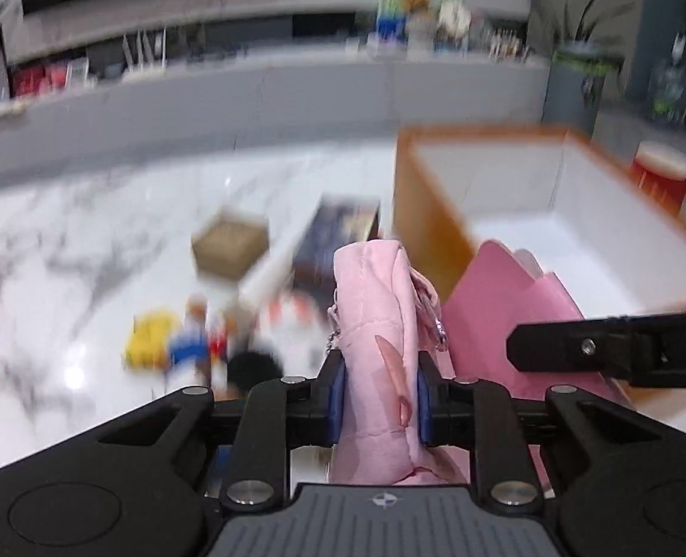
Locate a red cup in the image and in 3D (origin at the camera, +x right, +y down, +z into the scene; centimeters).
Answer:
(663,171), at (39.8, -13.0, 44.2)

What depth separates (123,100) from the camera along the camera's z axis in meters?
1.61

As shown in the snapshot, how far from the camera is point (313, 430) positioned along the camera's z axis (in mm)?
101

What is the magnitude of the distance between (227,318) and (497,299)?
0.22 m

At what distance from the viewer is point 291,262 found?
38.9 centimetres

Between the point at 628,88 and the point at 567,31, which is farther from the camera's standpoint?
the point at 628,88

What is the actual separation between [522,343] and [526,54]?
6.683 ft

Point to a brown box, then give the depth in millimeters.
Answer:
(229, 243), 414 millimeters

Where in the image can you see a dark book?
[338,231]

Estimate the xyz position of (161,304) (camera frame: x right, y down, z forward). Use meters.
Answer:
(-0.175, 0.027, 0.408)

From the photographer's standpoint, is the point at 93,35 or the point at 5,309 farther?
the point at 93,35

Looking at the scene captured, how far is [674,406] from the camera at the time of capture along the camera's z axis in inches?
11.37

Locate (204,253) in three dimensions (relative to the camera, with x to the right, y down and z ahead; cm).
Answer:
(-13.7, -2.4, 42.6)

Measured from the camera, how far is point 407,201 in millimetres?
405

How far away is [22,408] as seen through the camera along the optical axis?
303 millimetres

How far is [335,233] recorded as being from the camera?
38.4cm

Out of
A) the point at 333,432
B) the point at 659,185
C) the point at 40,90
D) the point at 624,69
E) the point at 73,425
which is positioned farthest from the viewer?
the point at 624,69

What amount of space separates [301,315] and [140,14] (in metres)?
1.95

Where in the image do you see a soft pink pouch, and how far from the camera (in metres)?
(377, 309), 0.143 metres

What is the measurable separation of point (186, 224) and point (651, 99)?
2.65 metres

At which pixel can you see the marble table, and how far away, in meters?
[82, 261], 0.460 meters

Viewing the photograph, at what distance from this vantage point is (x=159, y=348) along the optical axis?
0.34 metres
